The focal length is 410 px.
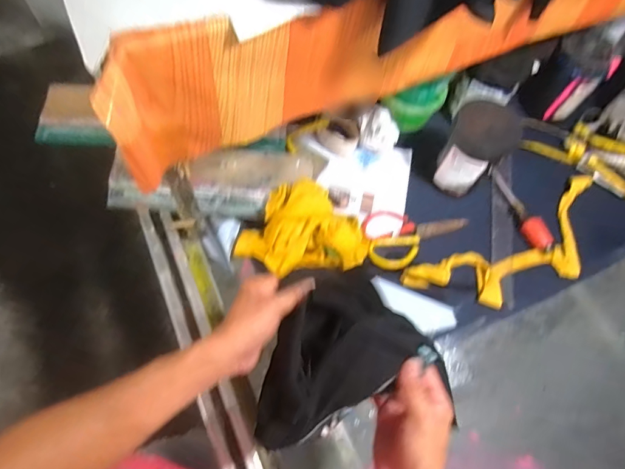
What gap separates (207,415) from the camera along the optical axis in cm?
58.9

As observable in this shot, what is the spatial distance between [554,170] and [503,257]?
24.5 cm

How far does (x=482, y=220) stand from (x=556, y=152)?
0.226 metres

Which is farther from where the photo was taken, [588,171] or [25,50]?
[25,50]

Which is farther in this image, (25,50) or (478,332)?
(25,50)

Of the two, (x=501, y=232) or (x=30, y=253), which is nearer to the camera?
(x=501, y=232)

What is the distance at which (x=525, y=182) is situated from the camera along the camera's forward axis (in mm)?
879

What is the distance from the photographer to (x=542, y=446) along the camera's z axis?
63.1 centimetres

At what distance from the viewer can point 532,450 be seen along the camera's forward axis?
62.9 cm

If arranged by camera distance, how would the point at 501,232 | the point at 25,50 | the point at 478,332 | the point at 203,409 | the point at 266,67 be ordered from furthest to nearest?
the point at 25,50
the point at 501,232
the point at 478,332
the point at 203,409
the point at 266,67

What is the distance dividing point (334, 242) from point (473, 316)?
0.907 feet

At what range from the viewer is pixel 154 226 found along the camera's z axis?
70.4cm

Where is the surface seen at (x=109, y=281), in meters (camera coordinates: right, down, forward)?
(-0.709, 0.164, 1.431)

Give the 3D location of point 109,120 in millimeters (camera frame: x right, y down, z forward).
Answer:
(-194, -109, 392)

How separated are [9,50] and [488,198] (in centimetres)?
187.4

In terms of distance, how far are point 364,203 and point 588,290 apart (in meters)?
0.421

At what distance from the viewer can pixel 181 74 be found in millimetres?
416

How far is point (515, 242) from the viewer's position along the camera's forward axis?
0.767 meters

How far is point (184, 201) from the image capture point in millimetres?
610

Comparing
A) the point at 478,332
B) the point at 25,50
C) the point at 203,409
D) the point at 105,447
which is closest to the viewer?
the point at 105,447

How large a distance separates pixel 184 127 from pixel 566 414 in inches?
27.37

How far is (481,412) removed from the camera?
2.124 ft

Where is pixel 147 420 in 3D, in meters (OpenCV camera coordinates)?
(-0.163, 0.184, 0.406)
